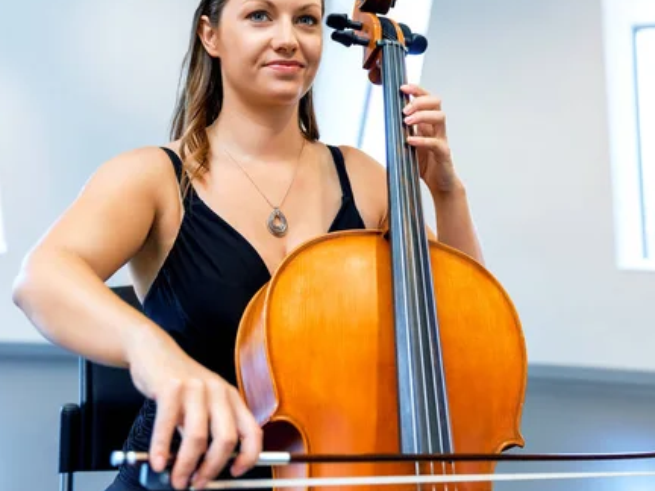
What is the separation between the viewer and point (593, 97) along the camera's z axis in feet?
16.6

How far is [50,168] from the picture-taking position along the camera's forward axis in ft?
20.5

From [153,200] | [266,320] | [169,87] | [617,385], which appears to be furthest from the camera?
[169,87]

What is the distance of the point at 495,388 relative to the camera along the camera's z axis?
113 centimetres

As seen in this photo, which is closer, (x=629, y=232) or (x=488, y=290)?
(x=488, y=290)

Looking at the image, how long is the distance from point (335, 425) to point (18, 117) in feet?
19.2

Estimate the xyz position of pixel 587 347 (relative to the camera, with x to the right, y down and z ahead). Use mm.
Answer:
(1541, 607, 5171)

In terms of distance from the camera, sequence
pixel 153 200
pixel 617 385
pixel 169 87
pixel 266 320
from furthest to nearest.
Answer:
pixel 169 87 → pixel 617 385 → pixel 153 200 → pixel 266 320

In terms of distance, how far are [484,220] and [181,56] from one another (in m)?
2.36

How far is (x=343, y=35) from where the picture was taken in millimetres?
1346

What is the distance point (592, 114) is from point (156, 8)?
3.01m

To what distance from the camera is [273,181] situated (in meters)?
1.33

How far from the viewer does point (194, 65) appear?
1.39 metres

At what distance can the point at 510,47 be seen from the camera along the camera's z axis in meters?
5.26

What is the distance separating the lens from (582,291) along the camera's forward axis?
519cm

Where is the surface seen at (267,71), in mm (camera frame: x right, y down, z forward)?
(-83, -240, 1224)

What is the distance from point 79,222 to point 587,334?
4.50 m

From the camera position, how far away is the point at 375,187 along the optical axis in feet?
4.63

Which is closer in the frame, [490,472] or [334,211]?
[490,472]

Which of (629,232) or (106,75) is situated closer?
(629,232)

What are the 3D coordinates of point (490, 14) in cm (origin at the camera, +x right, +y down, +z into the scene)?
(99, -141, 531)

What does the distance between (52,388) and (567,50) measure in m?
3.57

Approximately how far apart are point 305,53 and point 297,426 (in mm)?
521
